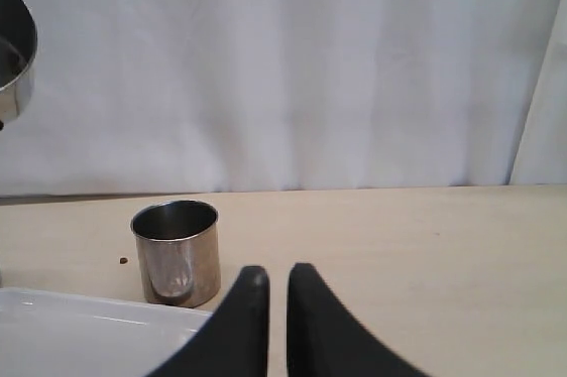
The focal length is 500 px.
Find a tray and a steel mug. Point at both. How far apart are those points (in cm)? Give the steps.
Tray: at (30, 358), depth ≈ 42.0 cm
Steel mug: at (185, 242), depth ≈ 44.9 cm
Difference across the image ≈ 15.5 cm
Depth difference = 44.9 − 42.0 = 2.9 cm
Distance = √(difference across the image² + depth difference²) = √(15.5² + 2.9²) = 15.8 cm
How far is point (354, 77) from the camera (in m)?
0.657
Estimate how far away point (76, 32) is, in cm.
63.8
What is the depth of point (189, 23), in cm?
63.3
